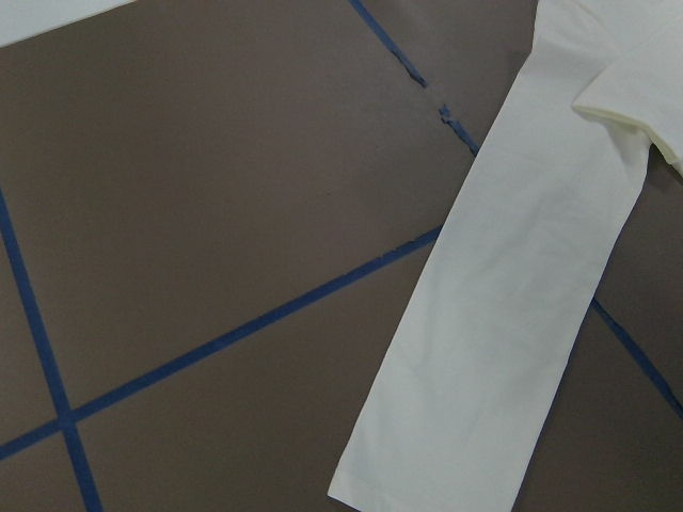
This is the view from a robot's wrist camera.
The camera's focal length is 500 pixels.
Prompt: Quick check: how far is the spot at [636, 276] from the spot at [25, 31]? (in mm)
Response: 640

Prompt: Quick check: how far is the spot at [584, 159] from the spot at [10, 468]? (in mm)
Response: 531

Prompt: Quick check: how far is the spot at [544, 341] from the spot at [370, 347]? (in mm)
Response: 137

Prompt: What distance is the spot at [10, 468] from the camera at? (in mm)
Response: 348

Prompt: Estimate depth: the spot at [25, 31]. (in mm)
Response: 516

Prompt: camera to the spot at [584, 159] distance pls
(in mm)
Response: 461

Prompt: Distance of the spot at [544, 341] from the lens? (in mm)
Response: 391

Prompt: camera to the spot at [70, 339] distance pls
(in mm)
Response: 386

